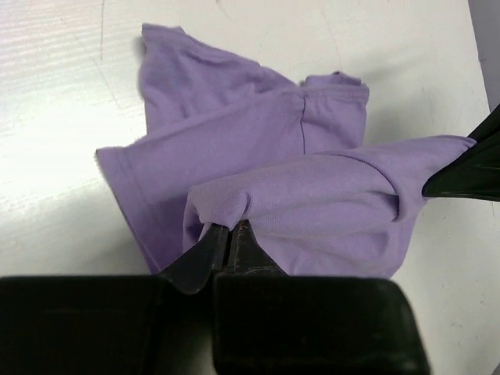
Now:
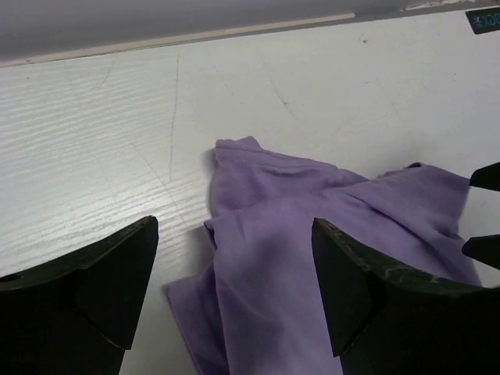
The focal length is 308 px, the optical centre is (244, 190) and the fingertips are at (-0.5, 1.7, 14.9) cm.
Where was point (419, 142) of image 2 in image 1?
[344, 56]
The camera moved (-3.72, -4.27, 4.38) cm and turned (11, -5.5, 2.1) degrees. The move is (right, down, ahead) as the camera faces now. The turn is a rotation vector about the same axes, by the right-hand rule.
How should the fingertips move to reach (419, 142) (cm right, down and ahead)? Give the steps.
Same point in image 1: (344, 56)
Lens distortion: small
Corrected for the turn = (344, 56) rotated by (-11, 5.5, -2.1) degrees = (366, 114)
Disparity in x = 366 - 419 = -53 px
Pixels from centre = 366 - 244 = 122 px
Depth = (focal length * move right - pixels from centre * move ahead) / disparity = (308 * (-3.72) - 122 * 4.38) / (-53) = (-1145.76 - 534.36) / (-53) = -1680.12 / (-53) = 31.7 cm
Right of the camera ≈ 18.2 cm
Down from the camera ≈ -5.0 cm
From the fingertips = (right, down, depth) - fingertips = (18.2, -5.0, 31.7) - (-0.5, 1.7, 14.9) = (18.7, -6.7, 16.8) cm
Is that point where the fingertips would close? no
